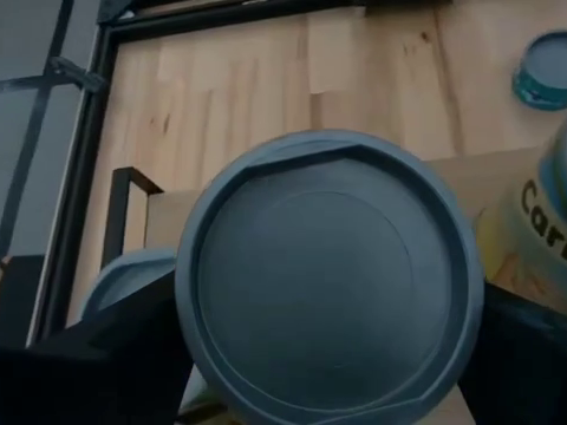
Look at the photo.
checking depth order, the surface at 54,180 or the grey-blue-topped can at pixel 328,278 nearer the camera?
The grey-blue-topped can at pixel 328,278.
The surface at 256,305 — depth?
8.4 centimeters.
Does the surface at 334,352 sit beyond the 15 centimeters mark from the camera?
Nope.
